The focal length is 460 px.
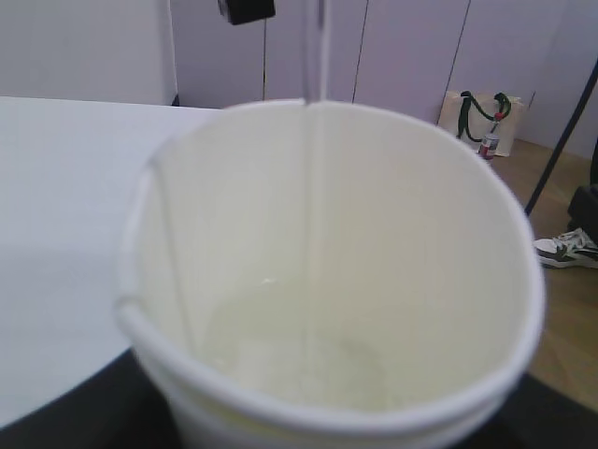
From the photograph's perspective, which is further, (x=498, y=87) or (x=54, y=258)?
(x=498, y=87)

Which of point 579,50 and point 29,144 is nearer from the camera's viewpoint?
point 29,144

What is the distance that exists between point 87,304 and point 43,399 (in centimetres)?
5.6

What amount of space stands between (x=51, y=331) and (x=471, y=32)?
1714mm

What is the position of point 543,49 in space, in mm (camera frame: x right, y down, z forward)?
(886, -580, 1683)

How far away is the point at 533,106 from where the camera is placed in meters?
1.81

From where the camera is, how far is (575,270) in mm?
1353

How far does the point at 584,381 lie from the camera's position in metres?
1.03

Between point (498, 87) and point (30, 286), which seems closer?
point (30, 286)

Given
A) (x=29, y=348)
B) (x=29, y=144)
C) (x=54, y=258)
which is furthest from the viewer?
(x=29, y=144)

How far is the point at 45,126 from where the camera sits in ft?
1.36

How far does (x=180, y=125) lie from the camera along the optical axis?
1.431 ft

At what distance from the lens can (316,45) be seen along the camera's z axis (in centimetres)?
159.6

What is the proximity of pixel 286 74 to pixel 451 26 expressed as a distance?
0.59 m

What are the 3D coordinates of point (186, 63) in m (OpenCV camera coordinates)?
(-0.395, -0.512, 1.621)

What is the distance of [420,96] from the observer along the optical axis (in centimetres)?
173.7

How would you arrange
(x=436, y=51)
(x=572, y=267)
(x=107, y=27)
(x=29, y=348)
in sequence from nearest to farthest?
(x=29, y=348) < (x=107, y=27) < (x=572, y=267) < (x=436, y=51)

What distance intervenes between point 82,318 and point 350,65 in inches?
60.39

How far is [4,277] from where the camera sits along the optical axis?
0.26 m

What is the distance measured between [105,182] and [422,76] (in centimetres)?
153.7

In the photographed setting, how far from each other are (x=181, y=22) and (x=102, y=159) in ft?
4.34

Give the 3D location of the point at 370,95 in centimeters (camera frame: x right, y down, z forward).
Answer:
(26.5, -42.1, 171.1)

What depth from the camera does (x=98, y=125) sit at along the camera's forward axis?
42.6 centimetres
